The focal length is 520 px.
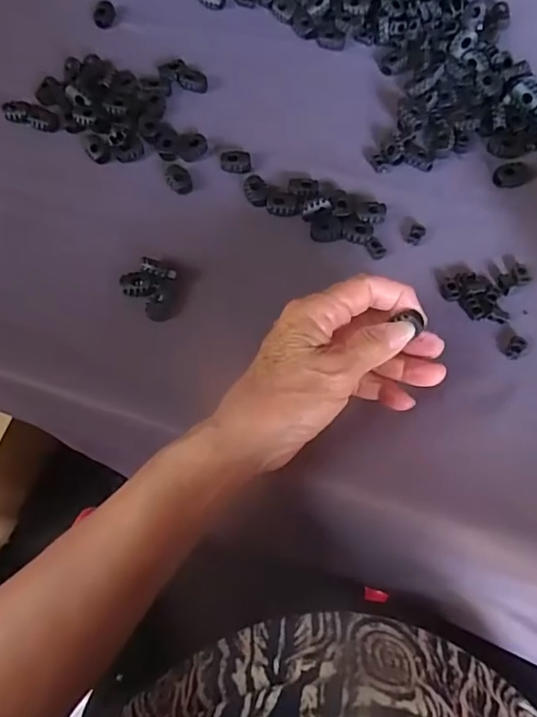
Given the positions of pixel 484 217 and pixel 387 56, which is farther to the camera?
pixel 387 56

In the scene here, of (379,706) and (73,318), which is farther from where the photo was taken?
(73,318)

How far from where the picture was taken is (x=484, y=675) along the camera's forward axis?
30.9 cm

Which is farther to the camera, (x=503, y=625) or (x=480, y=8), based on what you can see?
(x=480, y=8)

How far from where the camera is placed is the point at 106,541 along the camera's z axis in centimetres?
25.3

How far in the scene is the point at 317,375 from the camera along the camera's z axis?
0.262m

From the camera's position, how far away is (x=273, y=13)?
1.451ft

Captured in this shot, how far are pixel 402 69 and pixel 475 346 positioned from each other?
23.8 centimetres

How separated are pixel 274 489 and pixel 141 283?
0.168 meters

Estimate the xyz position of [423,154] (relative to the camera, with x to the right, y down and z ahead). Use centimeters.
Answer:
(11.5, -15.1, 38.5)

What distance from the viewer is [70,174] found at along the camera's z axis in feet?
1.339

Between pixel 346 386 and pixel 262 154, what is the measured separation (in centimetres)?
22.1

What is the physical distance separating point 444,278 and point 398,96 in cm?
16.3

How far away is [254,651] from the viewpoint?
317 millimetres

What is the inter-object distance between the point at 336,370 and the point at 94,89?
0.315 m

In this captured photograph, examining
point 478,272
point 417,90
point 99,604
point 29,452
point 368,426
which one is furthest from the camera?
point 29,452

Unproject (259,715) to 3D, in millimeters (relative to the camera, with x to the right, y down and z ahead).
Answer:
(-5, 185, 270)

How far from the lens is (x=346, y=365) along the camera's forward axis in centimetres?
26.9

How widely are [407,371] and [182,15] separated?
0.372 meters

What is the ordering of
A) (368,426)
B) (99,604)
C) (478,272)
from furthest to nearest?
(478,272) → (368,426) → (99,604)

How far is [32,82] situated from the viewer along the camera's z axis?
444 millimetres

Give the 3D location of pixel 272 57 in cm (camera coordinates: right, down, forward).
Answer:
(0.3, -25.1, 43.5)

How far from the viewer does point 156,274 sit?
1.178 ft
